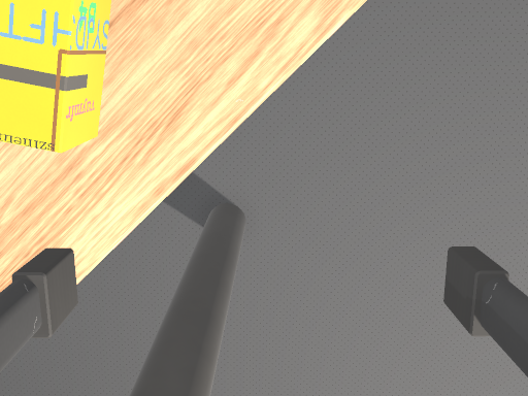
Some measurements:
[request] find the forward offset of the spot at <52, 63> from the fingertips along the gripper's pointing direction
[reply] 6.5 centimeters
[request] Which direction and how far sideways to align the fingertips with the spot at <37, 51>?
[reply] 8.3 centimeters left
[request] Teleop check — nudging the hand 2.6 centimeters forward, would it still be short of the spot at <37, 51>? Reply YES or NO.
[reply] YES
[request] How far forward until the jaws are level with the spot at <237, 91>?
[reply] 10.7 centimeters
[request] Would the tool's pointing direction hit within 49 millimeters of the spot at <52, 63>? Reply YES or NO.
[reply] NO
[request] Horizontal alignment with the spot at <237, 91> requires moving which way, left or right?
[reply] left
